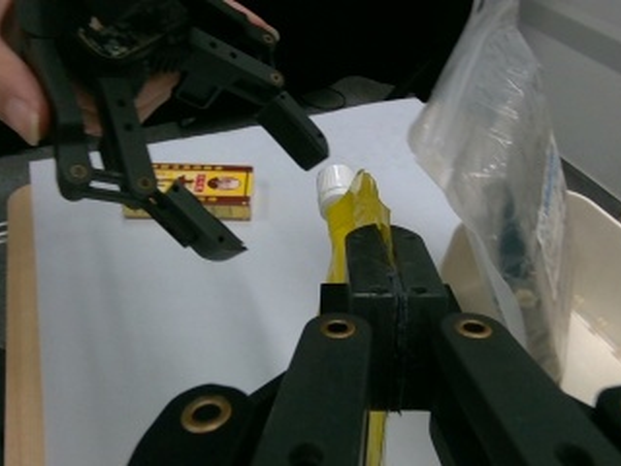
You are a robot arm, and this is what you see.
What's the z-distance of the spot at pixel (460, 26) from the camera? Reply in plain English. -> In camera coordinates, the spot at pixel (460, 26) has a depth of 134.7 cm.
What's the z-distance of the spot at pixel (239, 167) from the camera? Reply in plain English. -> In camera coordinates, the spot at pixel (239, 167) has a depth of 44.7 cm.
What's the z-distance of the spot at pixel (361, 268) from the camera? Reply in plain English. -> In camera coordinates, the spot at pixel (361, 268) has a depth of 9.0 cm.
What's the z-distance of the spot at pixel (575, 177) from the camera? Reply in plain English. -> In camera coordinates, the spot at pixel (575, 177) has a depth of 143.0 cm.
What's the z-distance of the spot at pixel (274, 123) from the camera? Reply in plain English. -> In camera coordinates, the spot at pixel (274, 123) has a depth of 22.5 cm.
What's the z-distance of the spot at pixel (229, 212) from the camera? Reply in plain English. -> In camera coordinates, the spot at pixel (229, 212) has a depth of 41.7 cm.
